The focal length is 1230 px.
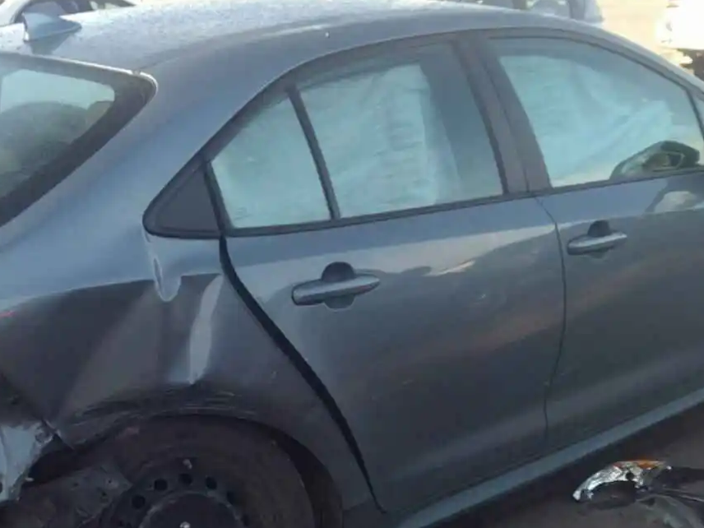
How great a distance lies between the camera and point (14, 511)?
262 centimetres

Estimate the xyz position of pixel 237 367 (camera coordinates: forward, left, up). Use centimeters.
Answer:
(289, 27, -24)

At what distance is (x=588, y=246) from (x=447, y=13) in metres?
0.81

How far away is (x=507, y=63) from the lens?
3.77 metres

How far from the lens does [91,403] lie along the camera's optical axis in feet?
8.72

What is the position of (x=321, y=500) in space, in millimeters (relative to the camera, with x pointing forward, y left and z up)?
(3207, 79, -622)

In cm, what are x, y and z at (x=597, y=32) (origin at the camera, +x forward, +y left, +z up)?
(417, -78, 74)

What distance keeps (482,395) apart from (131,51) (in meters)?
1.36

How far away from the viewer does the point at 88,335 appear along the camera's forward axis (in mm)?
2657

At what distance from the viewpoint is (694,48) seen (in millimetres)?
14139

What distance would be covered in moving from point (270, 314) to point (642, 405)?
175cm

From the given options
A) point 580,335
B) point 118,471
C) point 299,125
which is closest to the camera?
point 118,471

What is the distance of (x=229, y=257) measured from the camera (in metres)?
2.93

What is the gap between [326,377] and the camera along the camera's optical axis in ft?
10.1

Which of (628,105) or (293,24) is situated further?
(628,105)

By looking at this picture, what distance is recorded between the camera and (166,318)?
2786mm

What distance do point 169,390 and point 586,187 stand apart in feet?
5.44

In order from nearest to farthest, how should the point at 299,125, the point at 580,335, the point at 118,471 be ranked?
1. the point at 118,471
2. the point at 299,125
3. the point at 580,335

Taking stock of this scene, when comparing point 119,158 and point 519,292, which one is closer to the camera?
point 119,158

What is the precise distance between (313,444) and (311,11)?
4.38ft

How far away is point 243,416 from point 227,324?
226 mm

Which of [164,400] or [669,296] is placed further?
[669,296]

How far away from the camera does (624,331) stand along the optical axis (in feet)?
13.1
